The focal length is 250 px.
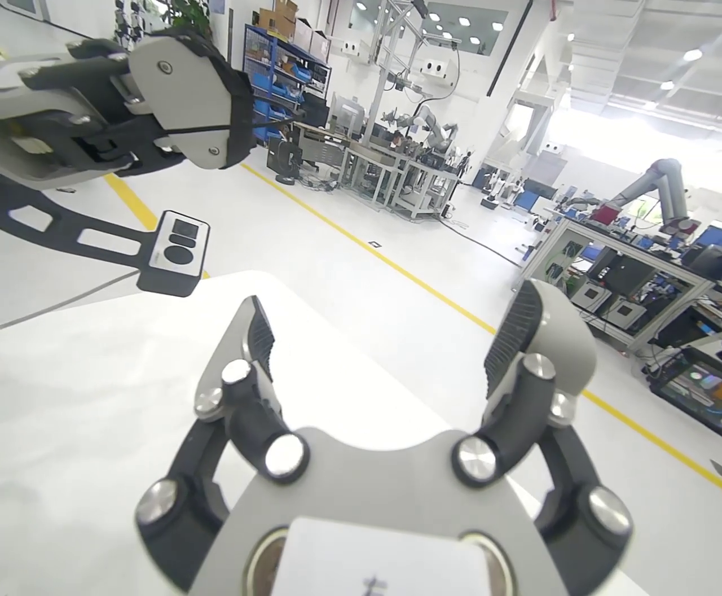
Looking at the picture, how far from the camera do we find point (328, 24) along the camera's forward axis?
542.6 cm

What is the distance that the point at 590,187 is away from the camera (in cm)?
523.7

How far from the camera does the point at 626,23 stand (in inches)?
139.38

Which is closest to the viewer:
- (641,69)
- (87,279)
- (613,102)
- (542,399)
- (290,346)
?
(542,399)

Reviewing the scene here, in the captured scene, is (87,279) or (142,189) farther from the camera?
(142,189)

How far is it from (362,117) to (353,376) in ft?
15.007

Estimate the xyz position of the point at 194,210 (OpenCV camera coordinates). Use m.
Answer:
(-1.511, -0.546, 2.013)

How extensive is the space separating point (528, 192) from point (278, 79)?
5.697 metres

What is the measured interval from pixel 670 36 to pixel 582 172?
7.034 feet

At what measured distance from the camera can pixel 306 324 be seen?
0.523 meters

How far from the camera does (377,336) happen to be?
1588 millimetres

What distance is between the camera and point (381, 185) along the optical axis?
409.7cm

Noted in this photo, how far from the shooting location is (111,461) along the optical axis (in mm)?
260

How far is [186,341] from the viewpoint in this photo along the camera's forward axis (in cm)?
39.8

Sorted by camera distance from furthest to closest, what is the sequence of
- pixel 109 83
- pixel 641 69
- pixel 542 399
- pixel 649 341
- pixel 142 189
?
1. pixel 641 69
2. pixel 649 341
3. pixel 142 189
4. pixel 109 83
5. pixel 542 399

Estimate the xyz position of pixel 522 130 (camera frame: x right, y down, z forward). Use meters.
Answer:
(3.201, -3.390, 5.744)

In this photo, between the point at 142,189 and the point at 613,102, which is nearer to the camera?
the point at 142,189

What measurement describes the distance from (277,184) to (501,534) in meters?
3.730

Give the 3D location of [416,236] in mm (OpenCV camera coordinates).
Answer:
(462, -575, 3449)

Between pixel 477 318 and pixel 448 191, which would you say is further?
pixel 448 191

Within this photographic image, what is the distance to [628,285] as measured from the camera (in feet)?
8.143

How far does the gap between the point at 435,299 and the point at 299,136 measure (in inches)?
124.32

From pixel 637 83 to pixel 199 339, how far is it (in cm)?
752.1
